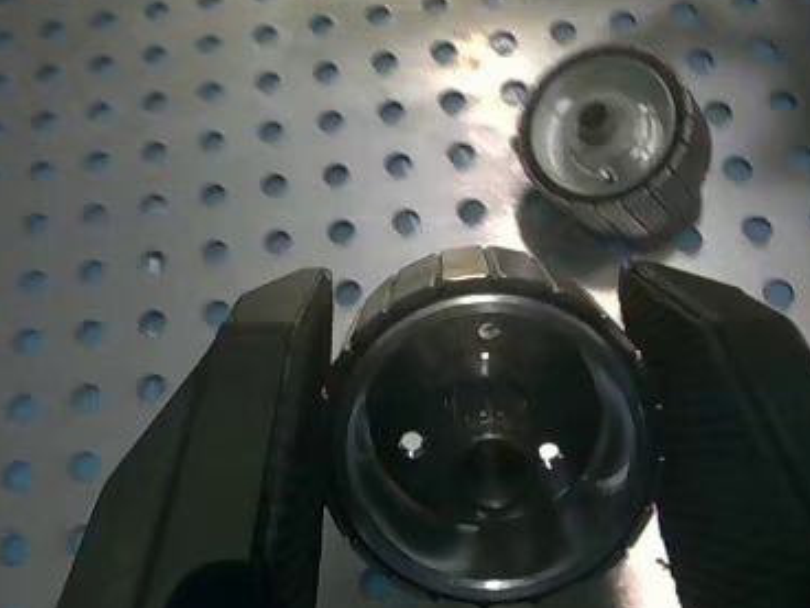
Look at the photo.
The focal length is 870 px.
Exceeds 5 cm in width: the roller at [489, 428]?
Nope
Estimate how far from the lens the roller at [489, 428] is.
From the viewpoint of this photo, the roller at [489, 428] is 91 mm away.
